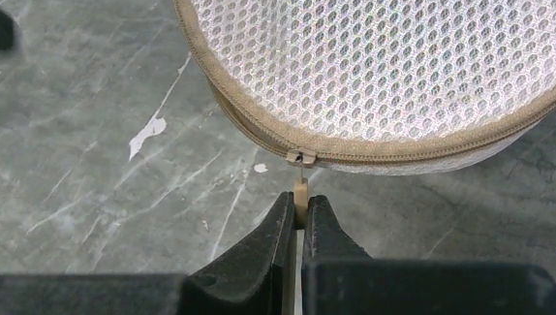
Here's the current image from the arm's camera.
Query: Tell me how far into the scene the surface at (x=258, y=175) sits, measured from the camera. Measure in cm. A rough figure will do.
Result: 25 cm
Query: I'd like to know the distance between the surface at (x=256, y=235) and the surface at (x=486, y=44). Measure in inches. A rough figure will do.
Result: 4 in
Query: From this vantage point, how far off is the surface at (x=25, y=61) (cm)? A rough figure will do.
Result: 33 cm
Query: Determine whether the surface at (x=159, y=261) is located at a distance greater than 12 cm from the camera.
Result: Yes
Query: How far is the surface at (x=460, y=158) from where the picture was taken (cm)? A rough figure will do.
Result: 13 cm
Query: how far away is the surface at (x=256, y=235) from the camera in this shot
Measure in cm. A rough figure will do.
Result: 10 cm
